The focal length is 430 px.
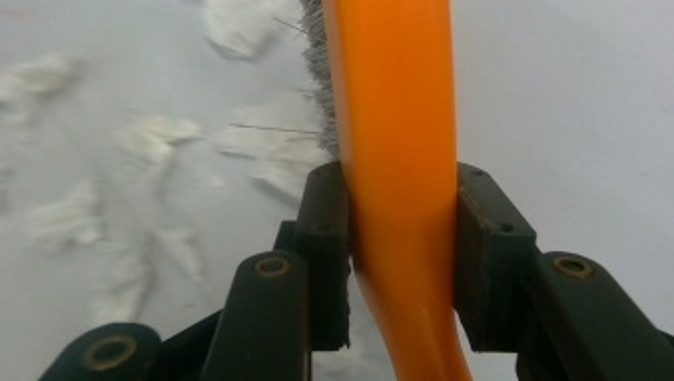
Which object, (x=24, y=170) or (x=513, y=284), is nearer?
(x=513, y=284)

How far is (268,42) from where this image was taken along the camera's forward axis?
21.6cm

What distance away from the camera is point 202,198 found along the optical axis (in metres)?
0.201

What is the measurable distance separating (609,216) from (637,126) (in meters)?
0.045

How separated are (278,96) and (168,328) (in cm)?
11.4

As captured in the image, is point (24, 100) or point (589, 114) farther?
point (24, 100)

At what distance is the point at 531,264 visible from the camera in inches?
2.87

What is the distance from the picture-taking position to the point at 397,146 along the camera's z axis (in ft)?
0.272

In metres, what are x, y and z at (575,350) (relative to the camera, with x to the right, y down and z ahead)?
(0.031, 0.021, 0.055)

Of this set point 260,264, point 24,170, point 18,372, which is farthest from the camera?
point 24,170

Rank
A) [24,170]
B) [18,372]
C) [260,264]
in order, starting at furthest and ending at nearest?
1. [24,170]
2. [18,372]
3. [260,264]

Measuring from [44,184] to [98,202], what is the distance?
0.033 meters

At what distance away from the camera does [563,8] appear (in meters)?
0.206

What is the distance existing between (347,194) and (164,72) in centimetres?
17.0

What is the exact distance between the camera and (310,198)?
0.294ft

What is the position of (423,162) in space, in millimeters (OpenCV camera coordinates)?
(17, -5, 83)

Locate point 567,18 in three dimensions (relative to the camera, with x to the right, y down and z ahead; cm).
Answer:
(11.3, -8.4, 20.4)

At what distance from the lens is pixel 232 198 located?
20.0 centimetres

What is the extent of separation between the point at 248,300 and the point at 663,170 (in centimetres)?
19.5

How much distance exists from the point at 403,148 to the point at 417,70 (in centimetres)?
1.5

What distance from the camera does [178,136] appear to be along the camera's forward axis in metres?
0.206

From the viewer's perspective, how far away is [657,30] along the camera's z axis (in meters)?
0.197
